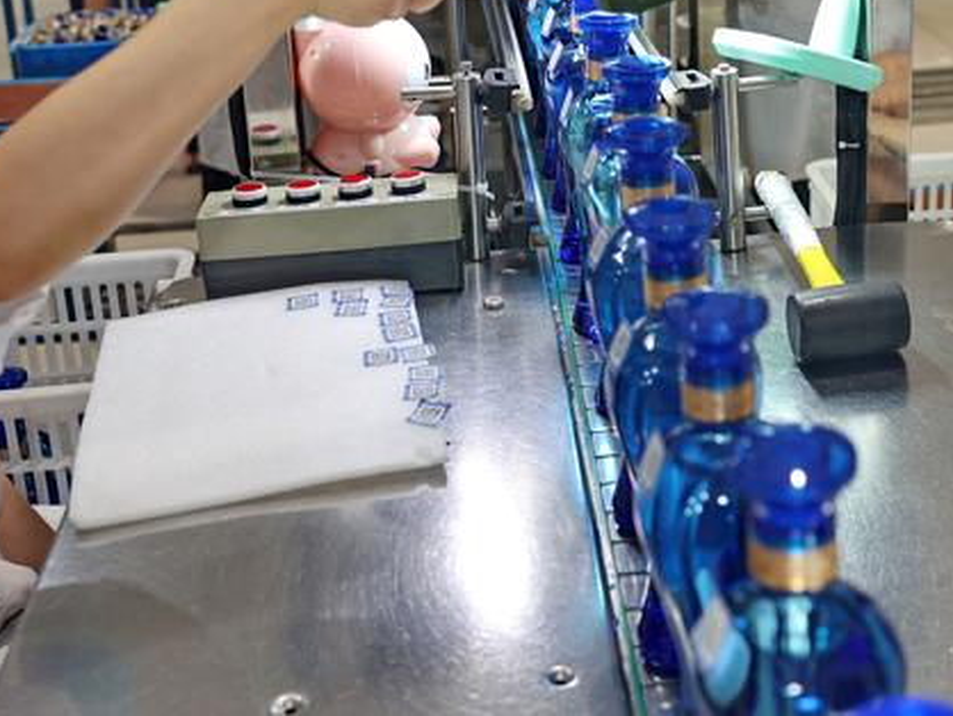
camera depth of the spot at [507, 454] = 1.7 meters.
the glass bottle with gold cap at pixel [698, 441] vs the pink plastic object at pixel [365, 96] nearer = The glass bottle with gold cap.
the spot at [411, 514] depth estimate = 1.7 meters.
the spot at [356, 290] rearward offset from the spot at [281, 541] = 0.3 meters.
